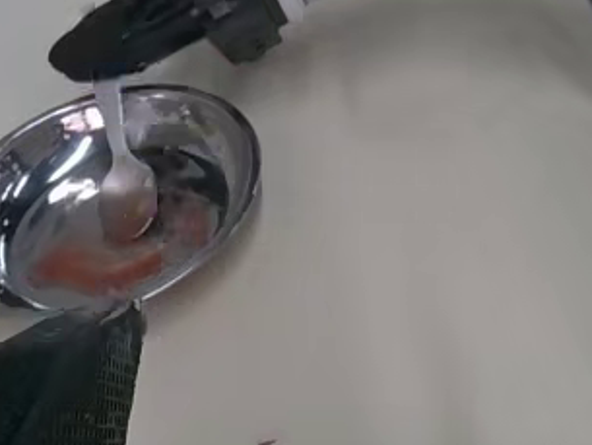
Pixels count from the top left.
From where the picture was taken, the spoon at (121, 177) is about 359 millimetres away.
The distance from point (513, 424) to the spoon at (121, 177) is 209 millimetres.
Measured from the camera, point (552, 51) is 369 millimetres away.
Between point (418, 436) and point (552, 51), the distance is 214 millimetres.
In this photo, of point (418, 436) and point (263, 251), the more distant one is point (263, 251).
